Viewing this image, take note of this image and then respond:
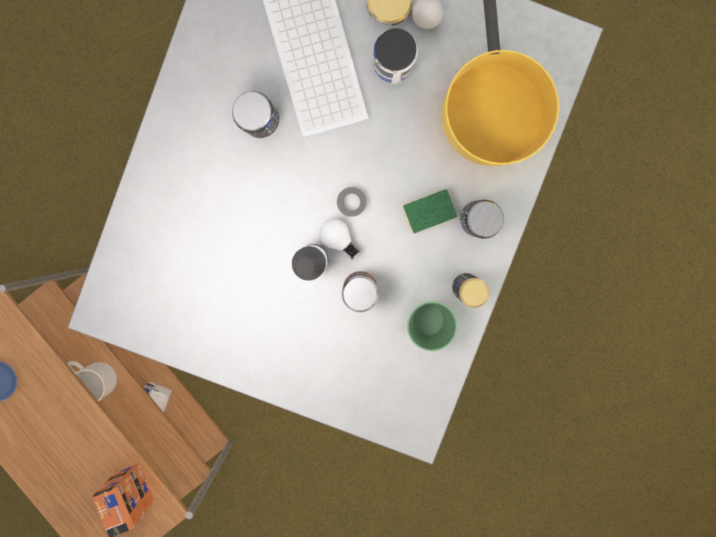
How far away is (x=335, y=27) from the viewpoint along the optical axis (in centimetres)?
163.2

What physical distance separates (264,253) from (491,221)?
1.428 feet

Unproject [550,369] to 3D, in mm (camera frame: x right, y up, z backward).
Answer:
(571, -299, -2593)

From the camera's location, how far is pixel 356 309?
1560mm

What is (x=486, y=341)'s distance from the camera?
101.90 inches

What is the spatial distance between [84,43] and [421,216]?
54.90 inches

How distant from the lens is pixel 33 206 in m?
2.57

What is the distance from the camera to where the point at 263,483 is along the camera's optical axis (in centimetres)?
261.9

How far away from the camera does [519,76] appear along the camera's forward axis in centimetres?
164.9

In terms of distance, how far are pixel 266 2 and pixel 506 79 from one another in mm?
472

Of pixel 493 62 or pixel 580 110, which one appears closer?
pixel 493 62

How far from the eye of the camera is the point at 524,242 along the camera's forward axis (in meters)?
2.57

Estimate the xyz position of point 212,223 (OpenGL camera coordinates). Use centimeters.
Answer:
(-27.7, 8.6, -167.3)

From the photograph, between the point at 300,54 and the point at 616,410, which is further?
the point at 616,410

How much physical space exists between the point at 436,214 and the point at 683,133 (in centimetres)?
124.5

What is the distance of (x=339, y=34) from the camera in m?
1.63

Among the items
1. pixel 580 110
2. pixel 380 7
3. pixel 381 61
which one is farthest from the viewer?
pixel 580 110
